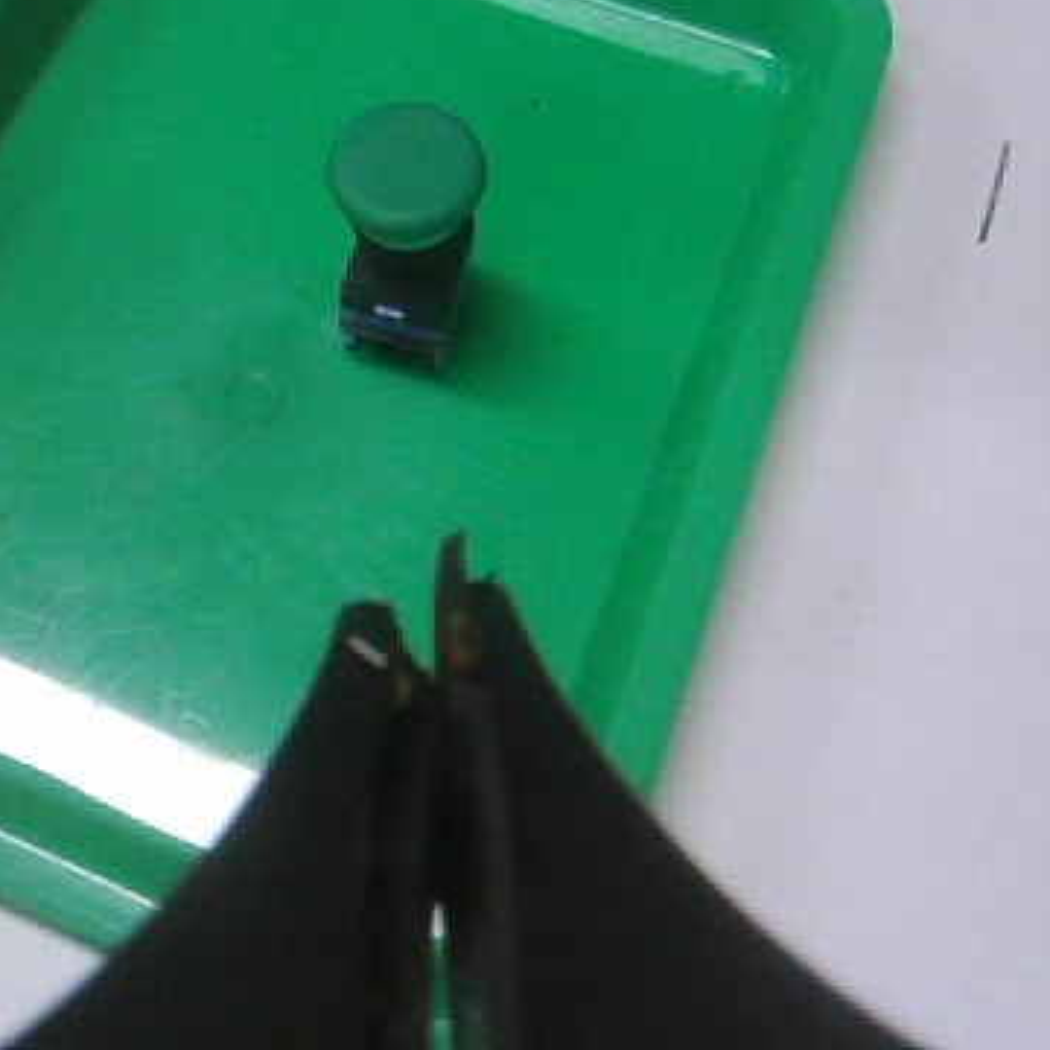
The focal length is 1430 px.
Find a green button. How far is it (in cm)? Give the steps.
Position in the image: (406, 167)
Opposite edges: (354, 226), (459, 120)
Span in the image = √((459 - 354)² + (226 - 120)²) = 149 px
Real span ≈ 3.7 cm
Distance = focal length × real span / span in the image = 1430 × 3.7 / 149 = 35.5 cm
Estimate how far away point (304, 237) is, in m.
0.415
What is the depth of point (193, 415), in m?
0.388
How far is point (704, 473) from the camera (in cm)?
35.0
